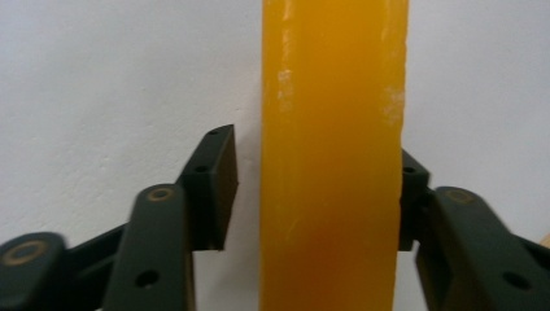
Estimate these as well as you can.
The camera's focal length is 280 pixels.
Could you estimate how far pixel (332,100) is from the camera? 6.9 cm
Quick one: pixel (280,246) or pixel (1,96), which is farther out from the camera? Pixel (1,96)
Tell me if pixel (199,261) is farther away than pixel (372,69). Yep
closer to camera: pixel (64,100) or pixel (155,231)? Pixel (155,231)
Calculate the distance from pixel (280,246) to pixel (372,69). 5.0 cm
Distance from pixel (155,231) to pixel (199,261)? 7.1 cm
